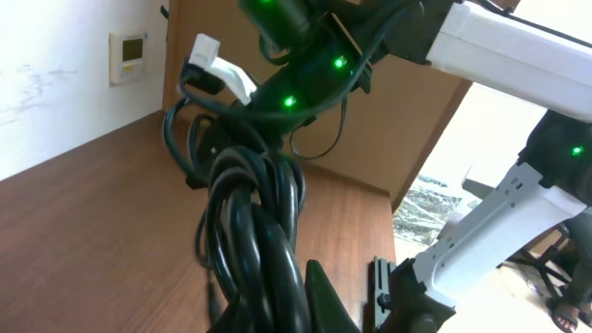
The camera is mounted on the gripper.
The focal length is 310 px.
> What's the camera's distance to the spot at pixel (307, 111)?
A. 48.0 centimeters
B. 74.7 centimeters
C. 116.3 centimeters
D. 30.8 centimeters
D
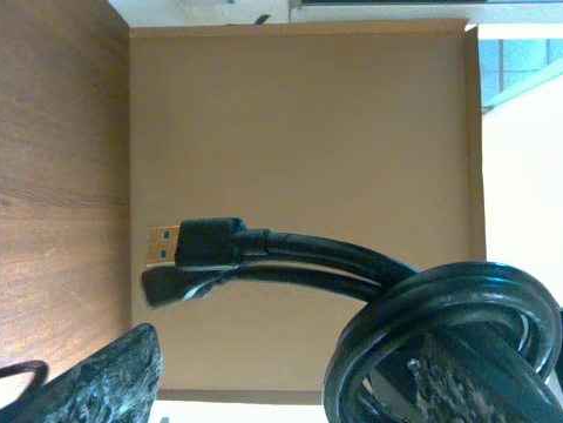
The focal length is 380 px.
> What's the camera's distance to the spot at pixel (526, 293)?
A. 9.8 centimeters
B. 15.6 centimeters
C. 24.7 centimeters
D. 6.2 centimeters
A
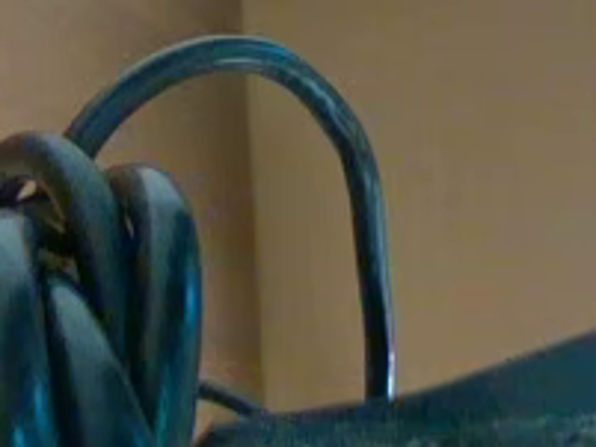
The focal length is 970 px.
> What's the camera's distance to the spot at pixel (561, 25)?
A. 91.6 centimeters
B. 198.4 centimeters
A
